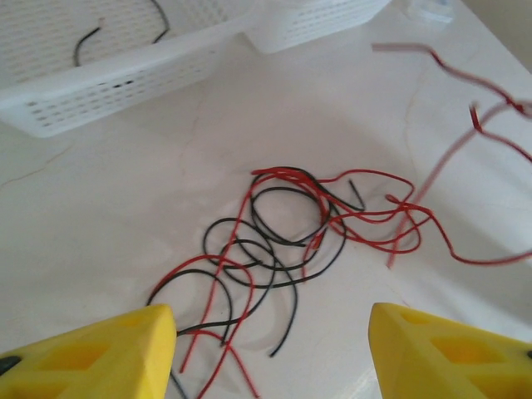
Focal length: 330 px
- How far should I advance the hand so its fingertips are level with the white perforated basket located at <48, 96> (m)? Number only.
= 0.151
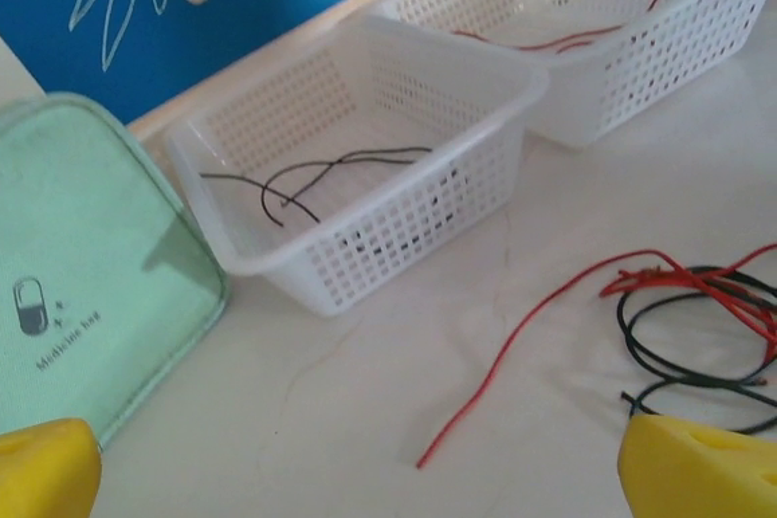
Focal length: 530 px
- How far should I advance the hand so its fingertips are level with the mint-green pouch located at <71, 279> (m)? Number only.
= 0.249
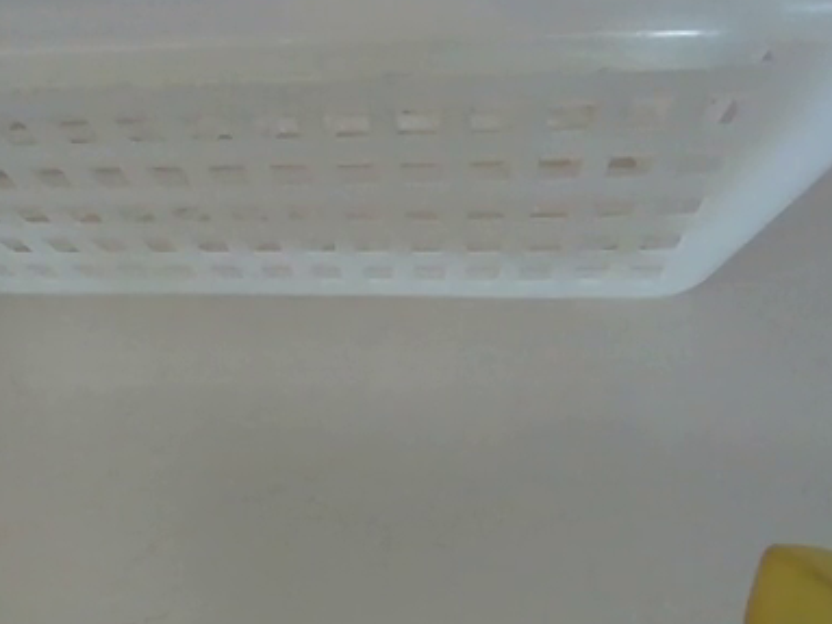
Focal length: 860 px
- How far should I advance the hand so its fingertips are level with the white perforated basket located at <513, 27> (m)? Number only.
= 0.020
